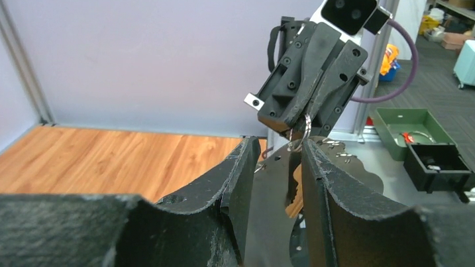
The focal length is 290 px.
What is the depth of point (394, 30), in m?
3.779
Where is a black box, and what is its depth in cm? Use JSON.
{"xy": [454, 177], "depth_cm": 72.5}
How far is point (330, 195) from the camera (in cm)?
7.9
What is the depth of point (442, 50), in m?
4.480
